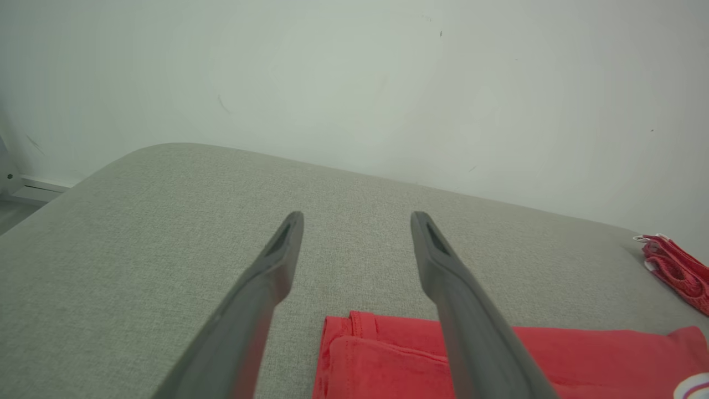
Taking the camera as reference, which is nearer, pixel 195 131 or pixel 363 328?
pixel 363 328

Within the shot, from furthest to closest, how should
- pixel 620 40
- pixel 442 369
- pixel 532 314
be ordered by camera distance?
pixel 620 40 > pixel 532 314 > pixel 442 369

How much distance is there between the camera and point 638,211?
0.689 metres

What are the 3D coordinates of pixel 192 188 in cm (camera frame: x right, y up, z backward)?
(-19.7, 0.3, -33.2)

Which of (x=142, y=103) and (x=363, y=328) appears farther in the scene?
(x=142, y=103)

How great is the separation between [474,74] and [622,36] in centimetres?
29.0

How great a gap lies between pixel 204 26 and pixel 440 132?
19.80 inches

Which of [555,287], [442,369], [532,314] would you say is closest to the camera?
[442,369]

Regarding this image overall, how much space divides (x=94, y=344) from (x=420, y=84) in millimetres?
573

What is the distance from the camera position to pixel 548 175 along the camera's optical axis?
643 millimetres

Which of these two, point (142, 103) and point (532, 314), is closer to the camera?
point (532, 314)

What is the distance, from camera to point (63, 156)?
2.040 feet

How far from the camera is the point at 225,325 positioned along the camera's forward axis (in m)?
0.062

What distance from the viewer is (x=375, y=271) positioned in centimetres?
27.0

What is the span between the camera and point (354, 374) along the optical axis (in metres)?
0.165

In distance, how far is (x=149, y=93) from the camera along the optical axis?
54.9cm

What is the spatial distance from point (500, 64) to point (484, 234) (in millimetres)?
355

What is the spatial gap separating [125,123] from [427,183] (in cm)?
69.6

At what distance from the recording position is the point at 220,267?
0.241 metres

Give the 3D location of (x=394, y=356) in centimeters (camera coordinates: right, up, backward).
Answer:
(2.8, -10.9, -17.6)

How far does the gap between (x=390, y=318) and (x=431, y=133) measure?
1.497 feet

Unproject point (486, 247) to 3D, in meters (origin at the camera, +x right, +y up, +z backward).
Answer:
(0.170, -0.072, -0.342)

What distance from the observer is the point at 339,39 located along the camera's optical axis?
1.628 ft
